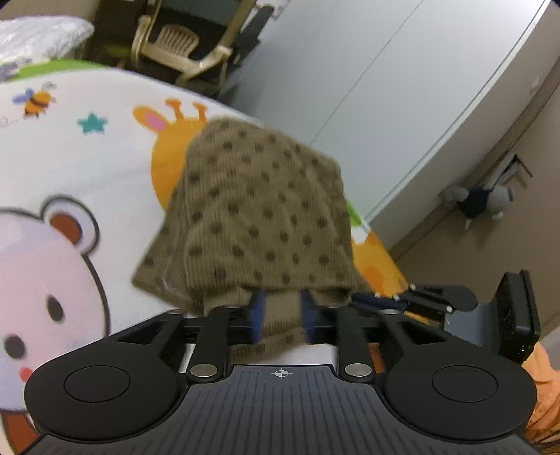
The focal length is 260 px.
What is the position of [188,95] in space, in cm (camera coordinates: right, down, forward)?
(-16.8, -24.8, 41.1)

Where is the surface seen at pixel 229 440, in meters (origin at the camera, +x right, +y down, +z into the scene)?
(-0.010, 0.041, 0.038)

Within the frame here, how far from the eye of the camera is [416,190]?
81.8cm

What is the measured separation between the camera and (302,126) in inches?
41.09

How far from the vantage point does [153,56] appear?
84.8 centimetres

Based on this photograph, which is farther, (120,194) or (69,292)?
(120,194)

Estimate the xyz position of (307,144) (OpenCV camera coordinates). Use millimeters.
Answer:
(108, -357, 1028)

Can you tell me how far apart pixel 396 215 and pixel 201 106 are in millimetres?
786

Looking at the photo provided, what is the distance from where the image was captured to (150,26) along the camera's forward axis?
0.798m

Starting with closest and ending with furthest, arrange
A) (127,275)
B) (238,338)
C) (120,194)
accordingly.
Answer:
(238,338) → (127,275) → (120,194)

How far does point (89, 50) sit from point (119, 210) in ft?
4.568

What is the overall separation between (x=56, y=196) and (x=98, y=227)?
0.198 ft

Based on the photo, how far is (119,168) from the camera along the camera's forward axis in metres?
0.249

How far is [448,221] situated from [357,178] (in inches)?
24.37

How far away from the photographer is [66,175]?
0.657 ft

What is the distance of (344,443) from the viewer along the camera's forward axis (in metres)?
0.037

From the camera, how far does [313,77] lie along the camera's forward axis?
0.978 metres

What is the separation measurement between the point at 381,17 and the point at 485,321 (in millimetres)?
1043

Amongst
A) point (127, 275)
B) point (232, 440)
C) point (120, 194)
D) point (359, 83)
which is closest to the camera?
point (232, 440)

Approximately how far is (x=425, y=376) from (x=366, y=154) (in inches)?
34.17

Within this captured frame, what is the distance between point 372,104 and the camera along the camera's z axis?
2.589 ft

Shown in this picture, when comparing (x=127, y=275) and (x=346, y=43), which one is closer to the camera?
(x=127, y=275)

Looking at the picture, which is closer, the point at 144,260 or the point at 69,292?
the point at 69,292
